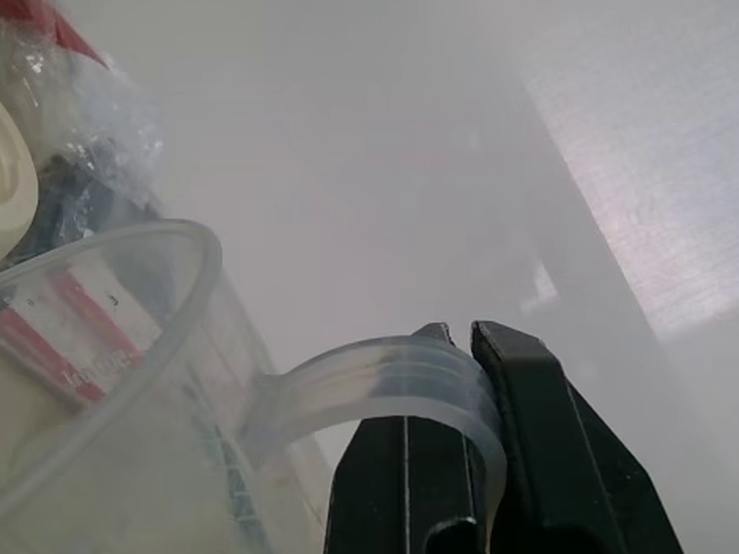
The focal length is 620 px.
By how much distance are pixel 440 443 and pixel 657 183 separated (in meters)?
0.590

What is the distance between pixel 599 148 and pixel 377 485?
1.949 ft

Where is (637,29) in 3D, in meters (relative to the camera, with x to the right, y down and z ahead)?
(0.256, -0.237, 0.599)

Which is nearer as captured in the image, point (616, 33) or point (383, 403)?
point (383, 403)

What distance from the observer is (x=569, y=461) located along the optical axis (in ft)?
0.208

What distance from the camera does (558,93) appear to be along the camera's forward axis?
60.7 centimetres

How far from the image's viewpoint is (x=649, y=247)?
582 mm

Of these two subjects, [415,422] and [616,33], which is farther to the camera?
[616,33]

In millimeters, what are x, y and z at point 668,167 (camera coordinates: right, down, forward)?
(280, -102, 584)

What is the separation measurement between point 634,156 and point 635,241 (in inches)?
3.18

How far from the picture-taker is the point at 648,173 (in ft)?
1.926

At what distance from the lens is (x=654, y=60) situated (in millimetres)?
594

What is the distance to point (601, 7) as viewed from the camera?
23.89 inches

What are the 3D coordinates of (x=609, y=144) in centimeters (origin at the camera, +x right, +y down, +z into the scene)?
(22.8, -12.6, 59.5)

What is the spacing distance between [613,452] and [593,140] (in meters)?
0.584

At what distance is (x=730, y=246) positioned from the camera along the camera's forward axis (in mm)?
570

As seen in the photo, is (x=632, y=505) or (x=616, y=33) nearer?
(x=632, y=505)

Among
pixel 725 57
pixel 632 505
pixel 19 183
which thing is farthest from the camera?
pixel 725 57

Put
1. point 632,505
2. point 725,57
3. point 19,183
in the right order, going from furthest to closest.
point 725,57 → point 19,183 → point 632,505

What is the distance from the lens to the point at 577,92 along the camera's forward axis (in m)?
0.604

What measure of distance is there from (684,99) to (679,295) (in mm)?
183

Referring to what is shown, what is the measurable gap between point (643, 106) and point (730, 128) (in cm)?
7.9

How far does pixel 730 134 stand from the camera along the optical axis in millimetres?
578
